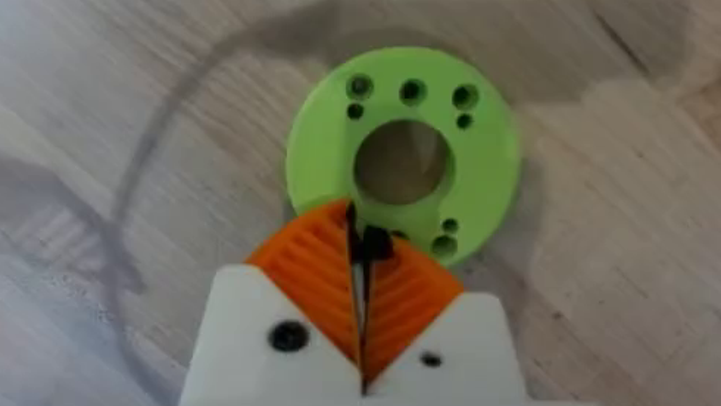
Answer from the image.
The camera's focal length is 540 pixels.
Check whether the distance from the camera to the small dark screw at (375, 246) exceeds 70 millimeters. Answer: Yes
I'm trying to figure out if the surface at (718, 381) or the surface at (300, 41) is closer to the camera. Which? Answer: surface at (300, 41)
please estimate depth for the surface at (61, 55)
Answer in mm. Just the number. Answer: 210
How far is the lime-green disc at (400, 152) from me, looking through this camera, in mm? Just the number. Answer: 218
Tell me the distance from the camera to the surface at (679, 15). Answer in mm. Just the number. Answer: 206
